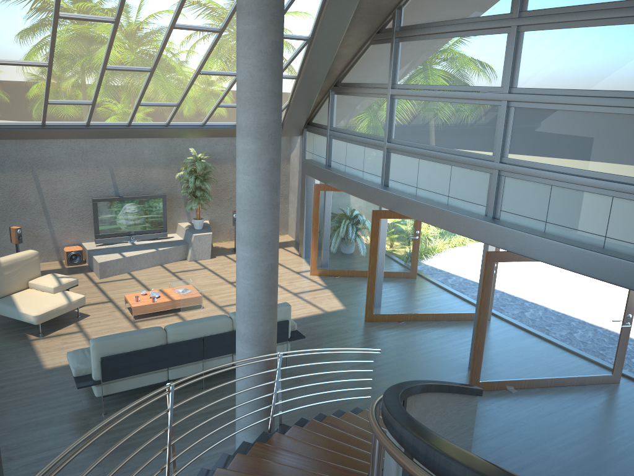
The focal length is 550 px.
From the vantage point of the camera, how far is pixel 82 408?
21.9ft

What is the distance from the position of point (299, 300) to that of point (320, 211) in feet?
6.69

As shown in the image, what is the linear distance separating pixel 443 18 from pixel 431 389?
5557mm

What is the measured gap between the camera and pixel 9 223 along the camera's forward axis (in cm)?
1130

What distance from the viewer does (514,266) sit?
23.1 ft

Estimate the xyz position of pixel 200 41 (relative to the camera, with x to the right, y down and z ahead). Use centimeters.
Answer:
(-181, -304, 850)

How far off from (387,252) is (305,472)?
18.2ft

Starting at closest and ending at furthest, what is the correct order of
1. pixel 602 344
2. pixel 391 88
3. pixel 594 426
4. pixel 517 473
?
pixel 517 473
pixel 594 426
pixel 602 344
pixel 391 88

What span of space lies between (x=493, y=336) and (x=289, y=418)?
2.87 m

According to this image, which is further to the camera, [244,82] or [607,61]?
[607,61]

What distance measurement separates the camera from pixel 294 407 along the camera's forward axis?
6.89 metres

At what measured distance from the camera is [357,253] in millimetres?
11636

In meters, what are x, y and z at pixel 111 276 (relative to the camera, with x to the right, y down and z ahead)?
(-4.18, 0.77, 11.15)

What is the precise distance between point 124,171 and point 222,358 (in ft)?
21.4

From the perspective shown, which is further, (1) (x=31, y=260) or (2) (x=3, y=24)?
(1) (x=31, y=260)

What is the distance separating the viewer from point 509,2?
271 inches

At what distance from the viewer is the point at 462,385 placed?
5.27 meters

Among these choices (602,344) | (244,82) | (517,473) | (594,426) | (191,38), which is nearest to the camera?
(244,82)

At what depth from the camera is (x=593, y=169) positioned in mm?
6183

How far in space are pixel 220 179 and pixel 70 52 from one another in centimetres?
565

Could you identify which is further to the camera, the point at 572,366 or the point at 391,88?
the point at 391,88

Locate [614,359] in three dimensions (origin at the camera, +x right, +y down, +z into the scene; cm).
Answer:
(417, 170, 769)

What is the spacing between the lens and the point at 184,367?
7066 millimetres
